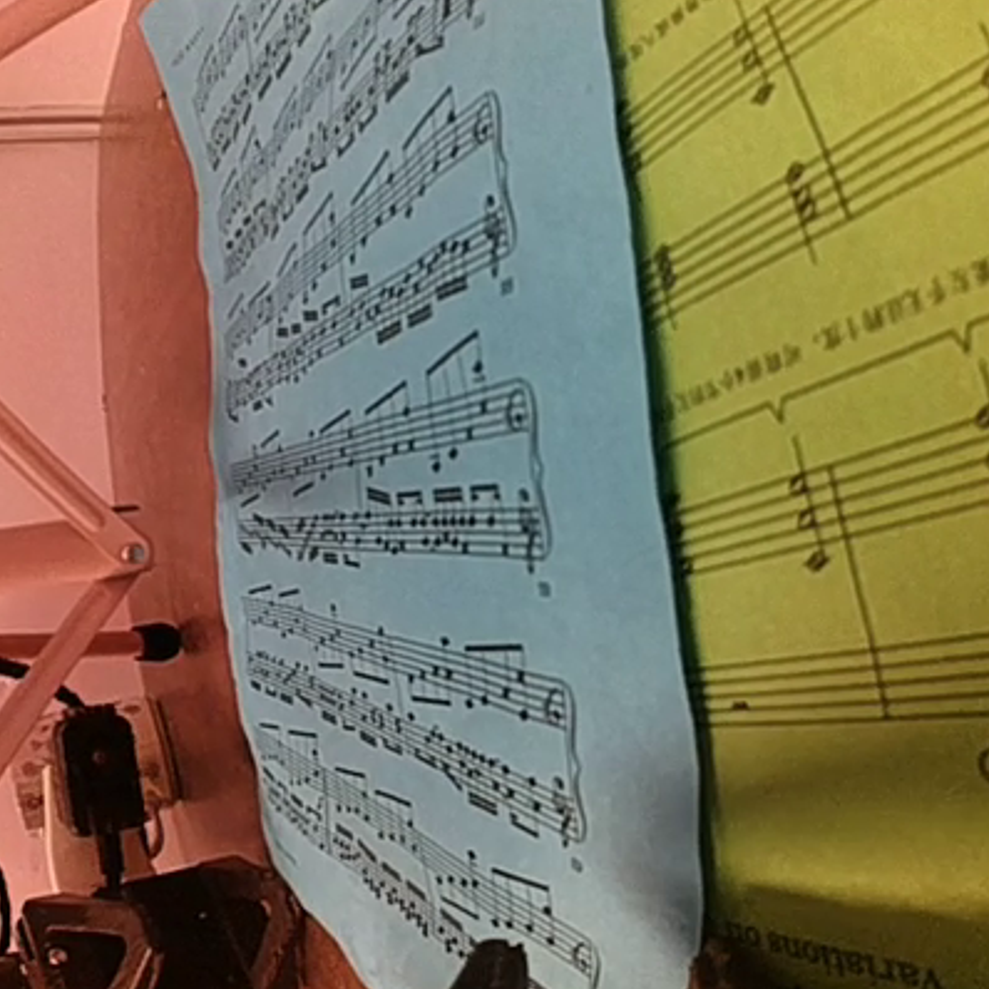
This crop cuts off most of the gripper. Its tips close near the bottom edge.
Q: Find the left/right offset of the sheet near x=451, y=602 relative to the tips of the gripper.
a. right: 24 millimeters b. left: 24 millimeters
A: b.
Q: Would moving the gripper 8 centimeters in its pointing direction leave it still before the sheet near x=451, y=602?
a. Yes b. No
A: b.
